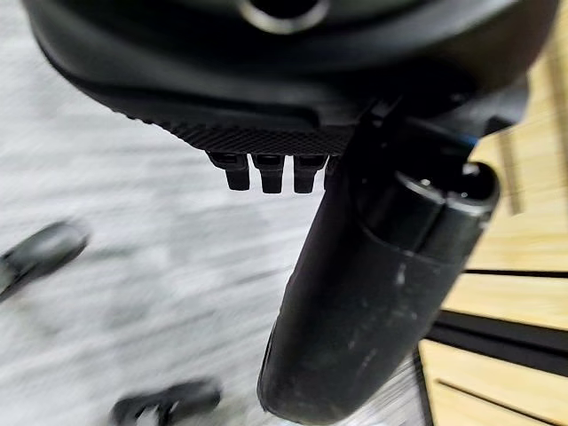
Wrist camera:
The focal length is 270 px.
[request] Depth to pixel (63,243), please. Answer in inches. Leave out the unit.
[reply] 20
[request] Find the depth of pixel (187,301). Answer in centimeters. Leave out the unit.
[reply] 58
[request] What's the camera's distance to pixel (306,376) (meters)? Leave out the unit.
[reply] 0.08
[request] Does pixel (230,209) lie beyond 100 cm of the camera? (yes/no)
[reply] No
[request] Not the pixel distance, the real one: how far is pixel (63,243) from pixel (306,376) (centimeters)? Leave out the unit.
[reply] 61
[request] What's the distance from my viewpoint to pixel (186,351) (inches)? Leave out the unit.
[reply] 23
